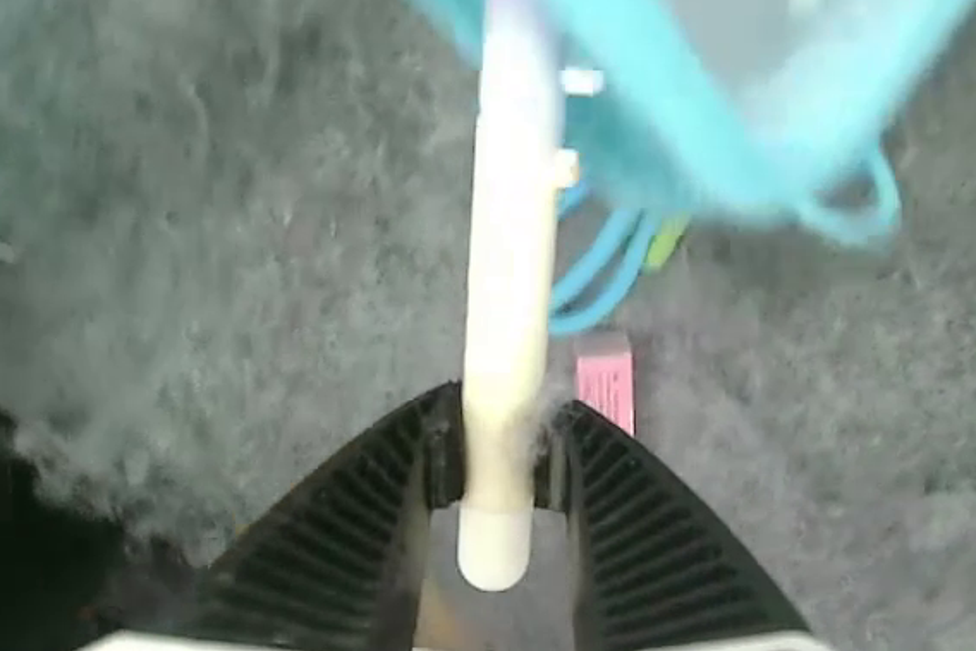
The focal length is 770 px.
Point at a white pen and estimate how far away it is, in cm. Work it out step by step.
Location: (512, 220)
Edges: (469, 264), (551, 269)
Size in pixels = sqrt((551 - 469)^2 + (269 - 264)^2) = 82 px
Real size ≈ 1.2 cm
Depth = focal length * real size / size in pixels = 770 * 1.2 / 82 = 11.3 cm
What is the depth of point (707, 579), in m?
0.091
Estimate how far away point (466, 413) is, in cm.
12.2
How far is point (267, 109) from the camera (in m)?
0.202
